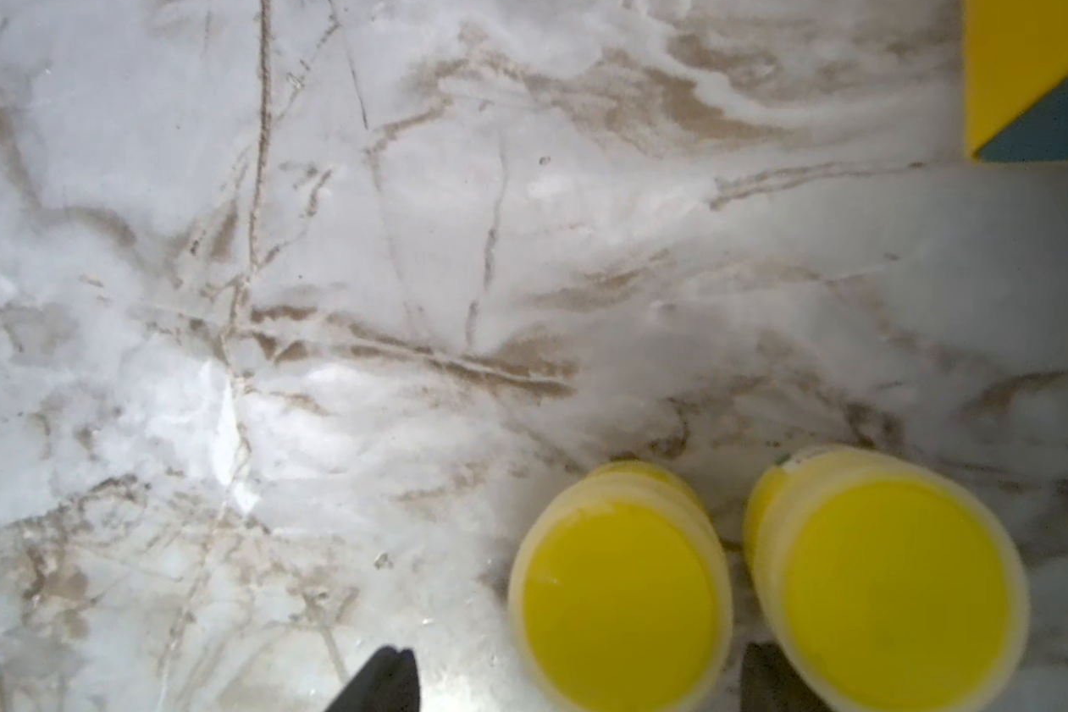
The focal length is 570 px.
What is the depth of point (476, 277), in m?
0.127
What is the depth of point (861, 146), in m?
0.115
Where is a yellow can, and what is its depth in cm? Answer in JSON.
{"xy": [888, 573], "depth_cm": 7.8}
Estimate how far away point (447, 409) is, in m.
0.126
